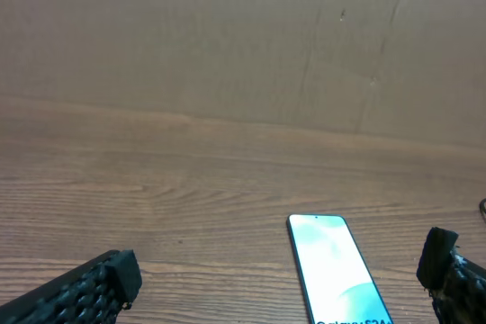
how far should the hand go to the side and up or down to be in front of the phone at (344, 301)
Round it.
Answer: I'd say 7 centimetres to the right and 16 centimetres down.
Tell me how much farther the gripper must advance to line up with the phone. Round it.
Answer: About 12 centimetres, forward only.
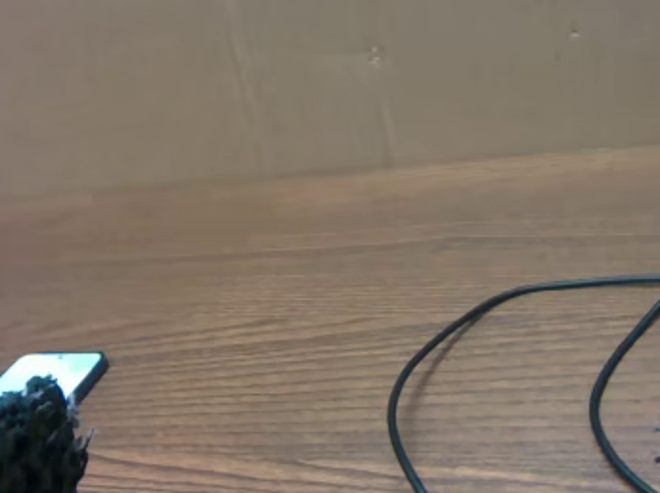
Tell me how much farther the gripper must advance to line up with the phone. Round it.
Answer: About 26 centimetres, forward only.
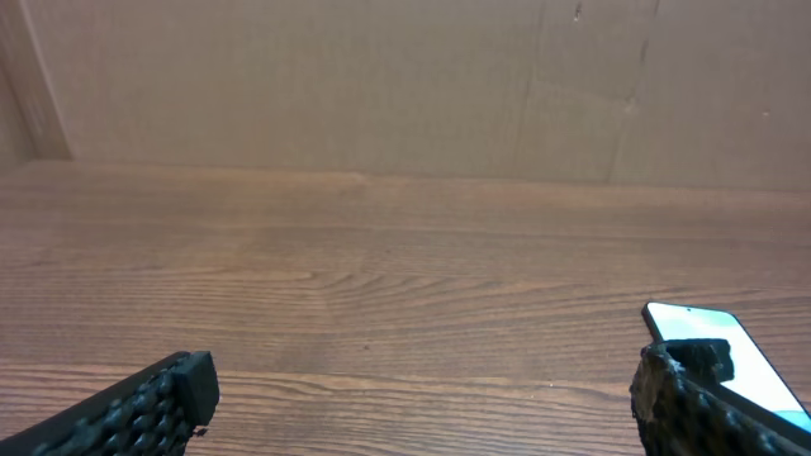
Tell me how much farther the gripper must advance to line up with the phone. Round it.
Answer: About 21 centimetres, forward only.
